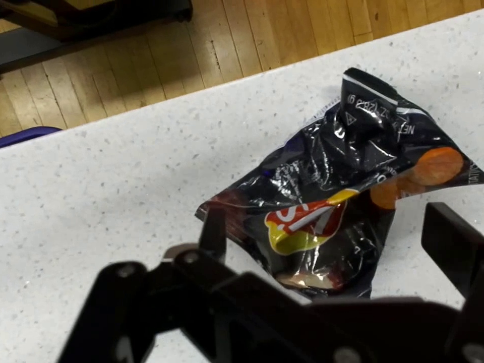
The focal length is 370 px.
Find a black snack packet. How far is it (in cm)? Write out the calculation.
Position in the image: (374, 155)
Opposite edges: (266, 270), (431, 118)
Apparent span = √((431 − 266)² + (270 − 118)²) = 224 px
Actual span ≈ 13.3 cm
Distance = focal length × actual span ÷ apparent span = 370 × 13.3 ÷ 224 = 22.0 cm
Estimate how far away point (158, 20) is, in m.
0.990
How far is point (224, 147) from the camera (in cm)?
24.9
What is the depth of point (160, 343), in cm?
27.3
